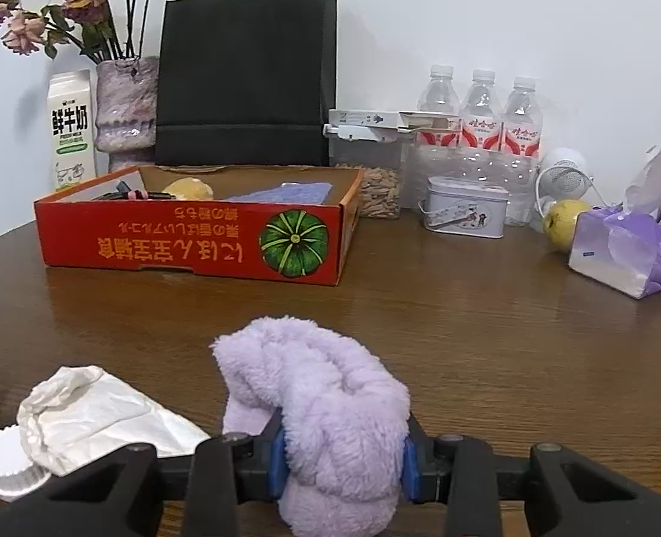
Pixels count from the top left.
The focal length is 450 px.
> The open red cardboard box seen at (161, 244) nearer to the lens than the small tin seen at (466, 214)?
yes
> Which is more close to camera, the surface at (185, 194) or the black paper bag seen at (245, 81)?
surface at (185, 194)
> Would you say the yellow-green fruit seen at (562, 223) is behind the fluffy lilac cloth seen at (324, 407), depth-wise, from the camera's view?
yes
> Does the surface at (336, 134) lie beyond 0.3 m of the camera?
yes
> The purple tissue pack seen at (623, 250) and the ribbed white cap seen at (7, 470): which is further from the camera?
purple tissue pack
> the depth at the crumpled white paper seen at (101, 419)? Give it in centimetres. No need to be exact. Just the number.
18
